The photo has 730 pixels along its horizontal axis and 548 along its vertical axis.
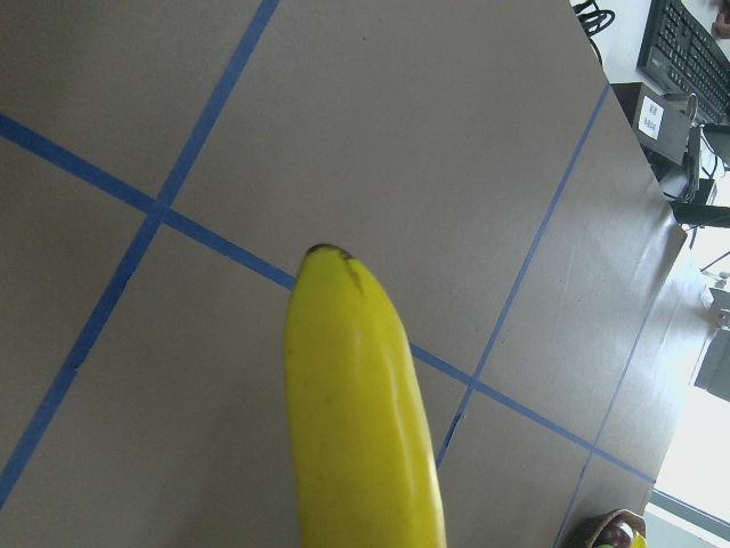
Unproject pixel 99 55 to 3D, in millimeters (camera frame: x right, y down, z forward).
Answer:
(-143, -119, 284)

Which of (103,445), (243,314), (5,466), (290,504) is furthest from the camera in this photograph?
(290,504)

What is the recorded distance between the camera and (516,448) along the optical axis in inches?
26.81

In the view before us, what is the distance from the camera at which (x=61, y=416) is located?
310 millimetres

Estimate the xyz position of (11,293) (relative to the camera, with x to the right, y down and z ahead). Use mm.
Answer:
(-188, 9, 281)

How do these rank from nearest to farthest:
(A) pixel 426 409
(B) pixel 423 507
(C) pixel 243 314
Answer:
(B) pixel 423 507, (C) pixel 243 314, (A) pixel 426 409

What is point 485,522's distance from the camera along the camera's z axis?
67.0 centimetres

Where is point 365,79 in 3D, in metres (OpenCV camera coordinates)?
(0.000, -0.149, 0.402)

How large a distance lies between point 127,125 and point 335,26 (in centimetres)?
16.4

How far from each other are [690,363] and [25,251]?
3.942 feet

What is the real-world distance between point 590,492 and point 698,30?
0.866 meters

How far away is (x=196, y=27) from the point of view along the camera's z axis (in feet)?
1.029

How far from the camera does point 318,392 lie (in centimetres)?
13.5

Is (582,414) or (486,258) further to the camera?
(582,414)

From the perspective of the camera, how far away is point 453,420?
575 mm

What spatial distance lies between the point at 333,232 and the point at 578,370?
50.3cm

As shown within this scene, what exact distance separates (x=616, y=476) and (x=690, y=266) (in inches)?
15.97

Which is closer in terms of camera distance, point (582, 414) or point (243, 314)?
point (243, 314)

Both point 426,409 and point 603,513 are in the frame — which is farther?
point 603,513

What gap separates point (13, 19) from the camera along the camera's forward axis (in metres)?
0.256

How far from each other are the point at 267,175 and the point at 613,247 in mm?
559

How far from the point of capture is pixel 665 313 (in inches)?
36.91

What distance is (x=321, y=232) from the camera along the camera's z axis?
405 millimetres
